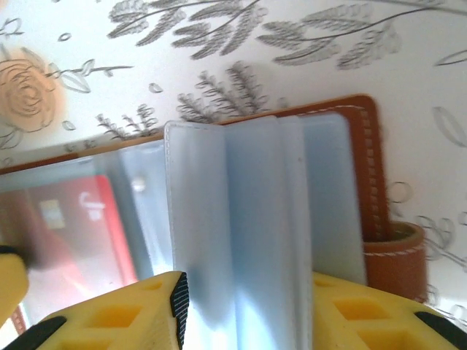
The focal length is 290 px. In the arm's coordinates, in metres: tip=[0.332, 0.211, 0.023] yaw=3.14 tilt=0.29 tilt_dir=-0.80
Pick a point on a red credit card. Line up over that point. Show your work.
Red credit card: at (66, 225)
Going straight down, the gripper lands at: (239, 283)
Gap right in the picture: about -0.064 m
Gap up in the picture: about 0.016 m
Picture right, in the arm's axes = (cos(yaw), sin(yaw)) = (cos(3.14), sin(3.14)) = (-1.000, 0.002)
Picture up, in the arm's axes = (-sin(yaw), cos(yaw)) = (-0.002, -1.000)
Move = gap right * picture right + gap up * picture up = -0.064 * (-1.000, 0.002) + 0.016 * (-0.002, -1.000) = (0.064, -0.016) m
Goal = tip + move = (0.332, 0.211) + (0.064, -0.016) = (0.396, 0.195) m
Length of the move = sqrt(0.064^2 + (-0.016)^2) = 0.066 m
Already lined up (within 0.02 m)? 0.066 >= 0.02, so no
